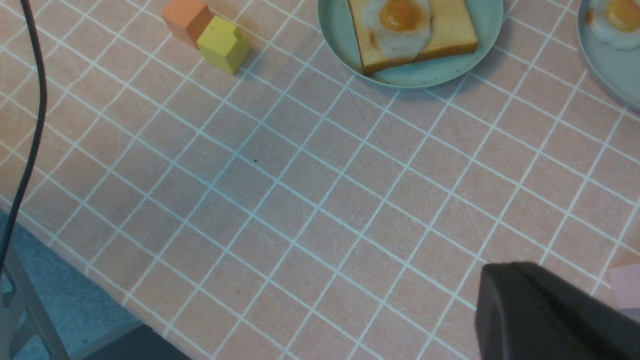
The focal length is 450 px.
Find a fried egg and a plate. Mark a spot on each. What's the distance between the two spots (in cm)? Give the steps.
Fried egg: at (396, 19), depth ~ 44.6 cm
Plate: at (425, 74), depth ~ 45.5 cm
Difference in the image plane ~ 6.0 cm
Depth difference = 45.5 - 44.6 = 0.9 cm
Total distance = sqrt(difference in the image plane**2 + depth difference**2) = sqrt(6.0**2 + 0.9**2) = 6.1 cm
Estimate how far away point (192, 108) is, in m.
0.462
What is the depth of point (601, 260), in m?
0.396
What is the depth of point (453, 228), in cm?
41.1
